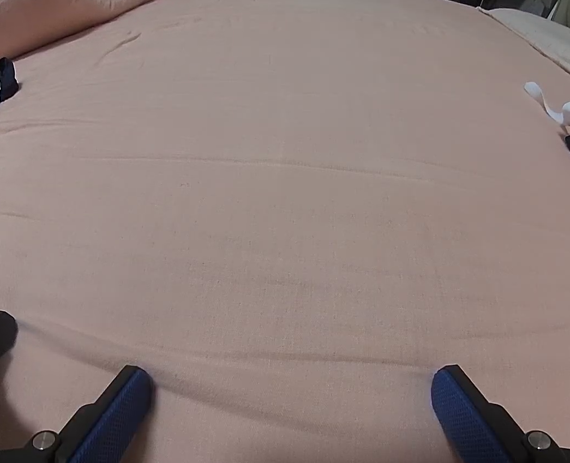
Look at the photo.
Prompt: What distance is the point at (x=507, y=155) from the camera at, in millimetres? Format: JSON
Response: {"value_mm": 209}

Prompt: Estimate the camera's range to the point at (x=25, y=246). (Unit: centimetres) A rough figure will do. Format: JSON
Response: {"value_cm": 16}

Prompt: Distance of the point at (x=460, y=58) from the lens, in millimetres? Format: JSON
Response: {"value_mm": 354}

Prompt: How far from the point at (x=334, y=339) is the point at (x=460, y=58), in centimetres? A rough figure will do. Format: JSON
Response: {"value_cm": 41}

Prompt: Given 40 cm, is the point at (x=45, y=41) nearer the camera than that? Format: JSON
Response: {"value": false}

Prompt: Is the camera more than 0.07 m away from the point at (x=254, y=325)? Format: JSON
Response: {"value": true}

